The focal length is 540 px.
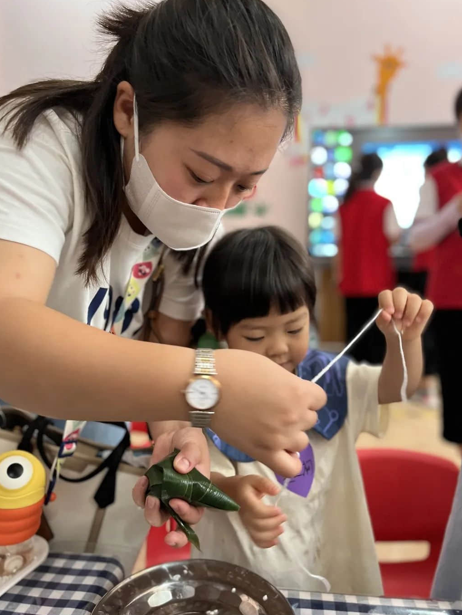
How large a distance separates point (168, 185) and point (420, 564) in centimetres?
100

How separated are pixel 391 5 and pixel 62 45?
3180mm

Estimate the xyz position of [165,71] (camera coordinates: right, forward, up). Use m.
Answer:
(-0.08, 0.63, 0.28)

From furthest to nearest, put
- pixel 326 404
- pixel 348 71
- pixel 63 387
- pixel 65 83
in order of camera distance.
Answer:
1. pixel 348 71
2. pixel 326 404
3. pixel 65 83
4. pixel 63 387

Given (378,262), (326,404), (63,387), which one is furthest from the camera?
(378,262)

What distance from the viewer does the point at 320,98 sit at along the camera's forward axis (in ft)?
11.7

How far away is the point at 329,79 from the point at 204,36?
3239 millimetres

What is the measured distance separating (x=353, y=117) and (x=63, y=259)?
326 cm

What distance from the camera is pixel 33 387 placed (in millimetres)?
477

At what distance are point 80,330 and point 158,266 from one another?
498mm

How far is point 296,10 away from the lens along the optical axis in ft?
10.9

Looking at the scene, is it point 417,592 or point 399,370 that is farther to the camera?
point 417,592

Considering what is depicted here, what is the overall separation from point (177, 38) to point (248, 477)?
0.57m

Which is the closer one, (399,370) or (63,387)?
(63,387)

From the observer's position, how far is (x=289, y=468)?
501mm

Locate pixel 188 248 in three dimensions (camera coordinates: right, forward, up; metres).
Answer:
(-0.06, 0.81, 0.09)

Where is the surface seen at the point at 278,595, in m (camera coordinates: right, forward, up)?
(0.06, 0.67, -0.35)

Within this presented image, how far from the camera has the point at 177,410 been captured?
0.48 metres

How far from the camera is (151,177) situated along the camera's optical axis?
707 millimetres

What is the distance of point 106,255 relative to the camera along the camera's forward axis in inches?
30.2

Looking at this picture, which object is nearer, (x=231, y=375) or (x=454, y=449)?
(x=231, y=375)

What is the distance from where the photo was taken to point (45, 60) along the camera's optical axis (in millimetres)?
886

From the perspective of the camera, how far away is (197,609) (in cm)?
67
